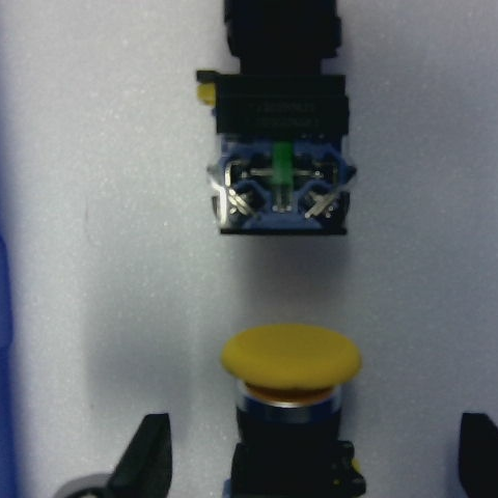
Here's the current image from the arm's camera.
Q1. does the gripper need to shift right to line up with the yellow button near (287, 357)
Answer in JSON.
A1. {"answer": false}

